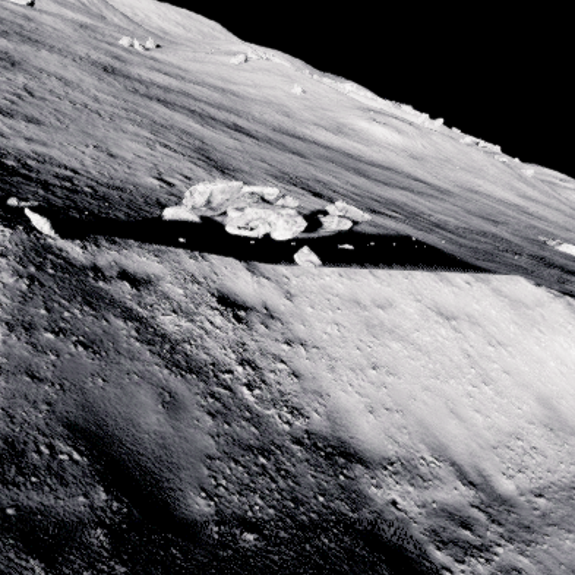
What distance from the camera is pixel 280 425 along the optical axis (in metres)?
5.14

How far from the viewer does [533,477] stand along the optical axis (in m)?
6.37

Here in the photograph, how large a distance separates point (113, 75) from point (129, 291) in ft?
226

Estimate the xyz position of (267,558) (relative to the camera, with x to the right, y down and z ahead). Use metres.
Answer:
(-0.16, 1.95, 3.61)

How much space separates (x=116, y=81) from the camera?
59.0 meters

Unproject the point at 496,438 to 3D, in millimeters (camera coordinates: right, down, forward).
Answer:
(2790, 1982, 6658)

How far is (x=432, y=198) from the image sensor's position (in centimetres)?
6480

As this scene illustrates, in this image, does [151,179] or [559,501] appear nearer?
[559,501]

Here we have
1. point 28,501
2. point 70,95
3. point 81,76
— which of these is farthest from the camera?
point 81,76

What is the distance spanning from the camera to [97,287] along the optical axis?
5302 millimetres

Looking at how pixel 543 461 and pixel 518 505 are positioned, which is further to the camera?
pixel 543 461

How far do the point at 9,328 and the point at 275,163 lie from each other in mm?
44985

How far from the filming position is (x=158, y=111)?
49.5 m

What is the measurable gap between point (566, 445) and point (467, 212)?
61576mm

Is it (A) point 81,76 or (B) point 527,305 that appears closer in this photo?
(B) point 527,305

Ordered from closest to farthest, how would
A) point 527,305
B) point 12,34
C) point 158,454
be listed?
point 158,454 < point 527,305 < point 12,34

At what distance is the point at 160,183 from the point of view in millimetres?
27114

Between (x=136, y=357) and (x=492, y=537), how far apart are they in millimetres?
4097

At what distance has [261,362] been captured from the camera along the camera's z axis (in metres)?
5.72

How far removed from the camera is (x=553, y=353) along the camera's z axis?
353 inches

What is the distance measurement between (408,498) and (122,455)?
3.15 m

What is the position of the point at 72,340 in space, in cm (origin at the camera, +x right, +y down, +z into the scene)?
(-202, 48, 434)

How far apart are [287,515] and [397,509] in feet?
4.95
